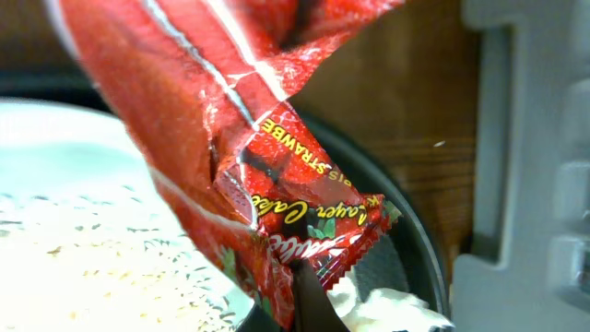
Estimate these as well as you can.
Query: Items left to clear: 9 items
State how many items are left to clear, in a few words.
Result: 9 items
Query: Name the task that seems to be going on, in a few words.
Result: picking up a wrapper
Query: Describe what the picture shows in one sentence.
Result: A crumpled red wrapper with yellow and white lettering is seen up close above a pale speckled surface and a dark curved rim, with a grey object on the right and a brown surface behind.
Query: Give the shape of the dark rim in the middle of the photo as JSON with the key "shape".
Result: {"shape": "curved"}
Query: What's the difference between how far the spot at (84, 241) is and how far the spot at (299, 275) is from the camera in millimetres?
Result: About 43 mm.
Query: In this picture, how far from the camera is the spot at (279, 180) in millimetres?
Result: About 100 mm.
Query: I'd like the distance from the camera to the red strawberry-candy wrapper at (231, 138). Use millimetres.
Result: About 101 mm.
